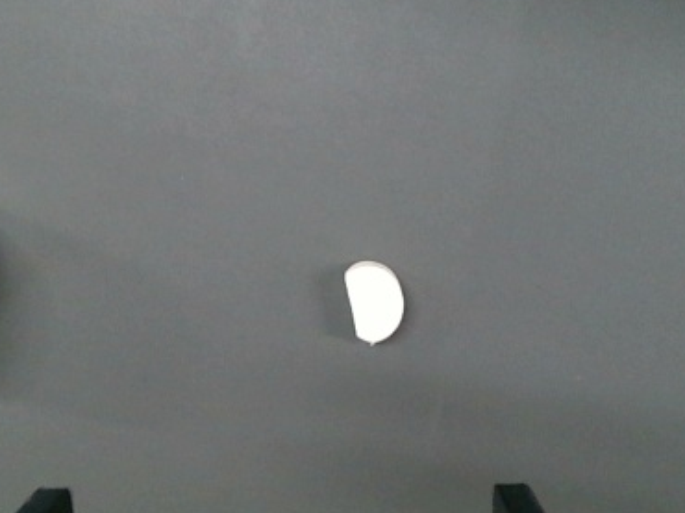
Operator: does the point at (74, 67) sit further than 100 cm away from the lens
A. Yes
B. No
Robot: B. No
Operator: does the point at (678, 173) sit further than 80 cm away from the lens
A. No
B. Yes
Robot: A. No
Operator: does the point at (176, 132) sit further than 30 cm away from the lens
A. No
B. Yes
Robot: B. Yes
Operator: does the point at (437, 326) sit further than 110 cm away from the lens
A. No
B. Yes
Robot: A. No
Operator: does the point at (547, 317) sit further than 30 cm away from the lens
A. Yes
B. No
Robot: A. Yes
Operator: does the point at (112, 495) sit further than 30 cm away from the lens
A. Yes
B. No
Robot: A. Yes
